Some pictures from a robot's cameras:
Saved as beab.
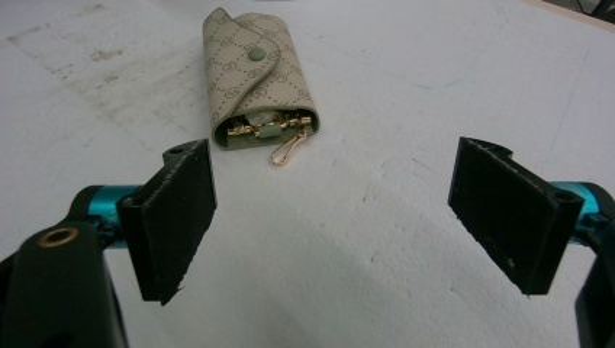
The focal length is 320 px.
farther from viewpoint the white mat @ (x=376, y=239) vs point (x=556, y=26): Point (x=556, y=26).
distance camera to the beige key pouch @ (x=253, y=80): 0.174 metres.
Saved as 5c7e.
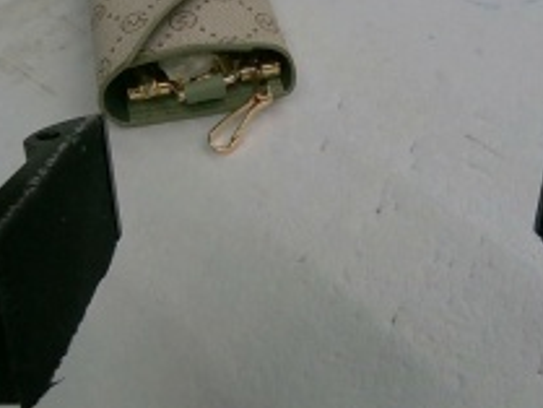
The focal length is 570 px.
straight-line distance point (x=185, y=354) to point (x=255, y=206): 0.047 metres.
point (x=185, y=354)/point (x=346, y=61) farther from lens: Point (x=346, y=61).
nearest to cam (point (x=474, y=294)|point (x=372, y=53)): Point (x=474, y=294).
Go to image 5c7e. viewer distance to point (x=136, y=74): 0.172 metres.
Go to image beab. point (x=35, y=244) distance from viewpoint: 0.063 metres.
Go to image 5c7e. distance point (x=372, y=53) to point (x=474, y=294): 0.096 metres.
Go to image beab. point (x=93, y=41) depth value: 0.237 metres.
